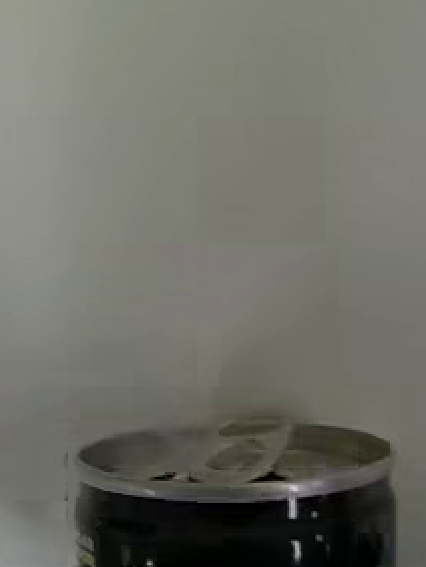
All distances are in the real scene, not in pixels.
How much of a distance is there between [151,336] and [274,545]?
0.214 ft

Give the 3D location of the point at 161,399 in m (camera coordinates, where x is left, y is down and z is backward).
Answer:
(0.010, 0.023, -0.159)

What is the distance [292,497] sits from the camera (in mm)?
103

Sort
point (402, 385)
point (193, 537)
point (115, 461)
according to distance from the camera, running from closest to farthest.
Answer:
point (193, 537), point (115, 461), point (402, 385)

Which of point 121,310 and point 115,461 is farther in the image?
point 121,310

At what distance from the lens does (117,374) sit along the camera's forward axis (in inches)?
6.34

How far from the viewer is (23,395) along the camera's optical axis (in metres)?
0.166

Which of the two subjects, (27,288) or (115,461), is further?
(27,288)

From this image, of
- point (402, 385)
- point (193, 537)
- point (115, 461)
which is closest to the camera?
point (193, 537)

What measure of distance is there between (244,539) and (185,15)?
0.102m

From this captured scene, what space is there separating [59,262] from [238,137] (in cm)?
4.4

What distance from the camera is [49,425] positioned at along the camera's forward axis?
0.541 ft

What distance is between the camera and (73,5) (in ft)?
0.539

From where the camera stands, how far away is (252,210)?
0.507 feet

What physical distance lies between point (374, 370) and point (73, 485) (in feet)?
0.218

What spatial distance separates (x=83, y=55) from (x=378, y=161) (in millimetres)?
62

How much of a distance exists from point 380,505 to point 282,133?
0.074 metres

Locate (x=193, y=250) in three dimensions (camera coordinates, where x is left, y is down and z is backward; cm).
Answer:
(0.3, -0.6, -15.7)

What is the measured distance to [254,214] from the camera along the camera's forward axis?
155mm

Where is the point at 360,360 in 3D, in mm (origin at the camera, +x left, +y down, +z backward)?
(-28, 15, -149)

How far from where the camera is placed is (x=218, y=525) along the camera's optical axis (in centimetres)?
10.2

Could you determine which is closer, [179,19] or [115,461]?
[115,461]

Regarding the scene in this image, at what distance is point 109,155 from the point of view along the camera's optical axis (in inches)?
6.38
